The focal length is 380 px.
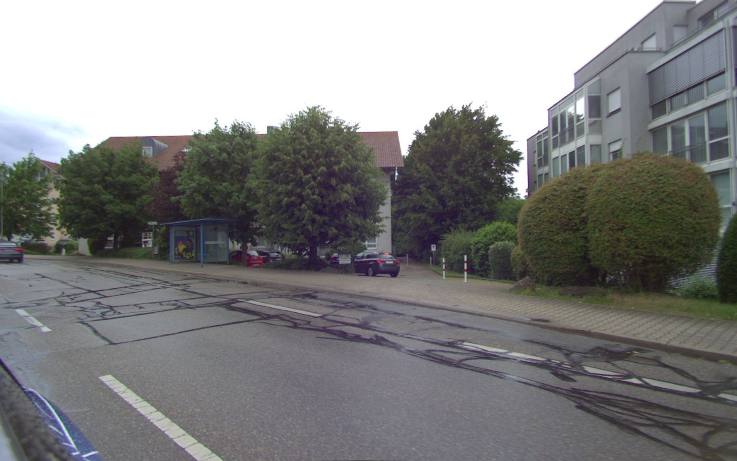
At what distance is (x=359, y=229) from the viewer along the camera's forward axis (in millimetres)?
16723

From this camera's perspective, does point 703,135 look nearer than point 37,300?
No

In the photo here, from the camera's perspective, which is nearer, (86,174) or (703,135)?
(703,135)

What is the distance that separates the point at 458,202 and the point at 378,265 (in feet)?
40.3

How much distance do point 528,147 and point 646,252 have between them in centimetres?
3107

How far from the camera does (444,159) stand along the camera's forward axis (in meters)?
35.3

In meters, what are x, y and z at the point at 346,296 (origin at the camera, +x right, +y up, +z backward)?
(-0.47, -1.92, -11.21)

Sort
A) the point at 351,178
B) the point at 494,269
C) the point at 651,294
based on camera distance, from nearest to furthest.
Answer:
the point at 651,294
the point at 351,178
the point at 494,269

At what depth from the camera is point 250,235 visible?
69.8ft

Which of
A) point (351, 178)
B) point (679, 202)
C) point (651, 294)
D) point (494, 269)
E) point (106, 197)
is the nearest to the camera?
point (679, 202)

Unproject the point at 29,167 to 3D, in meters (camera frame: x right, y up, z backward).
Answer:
(-36.77, 6.64, -42.25)

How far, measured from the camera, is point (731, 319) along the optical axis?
6.73 meters

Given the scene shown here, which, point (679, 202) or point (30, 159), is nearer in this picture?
point (679, 202)

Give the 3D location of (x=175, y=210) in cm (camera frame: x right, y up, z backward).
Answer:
(-1165, 112, -2390)

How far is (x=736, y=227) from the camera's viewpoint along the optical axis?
872 cm

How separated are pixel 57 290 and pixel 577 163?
25998 mm

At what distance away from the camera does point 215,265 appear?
70.7ft

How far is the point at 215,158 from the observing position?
20.0 metres

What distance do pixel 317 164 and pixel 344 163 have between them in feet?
3.64

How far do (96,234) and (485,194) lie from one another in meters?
30.0

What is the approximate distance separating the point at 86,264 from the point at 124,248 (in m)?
3.02

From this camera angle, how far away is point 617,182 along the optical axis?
863cm

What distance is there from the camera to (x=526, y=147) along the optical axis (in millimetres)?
36785
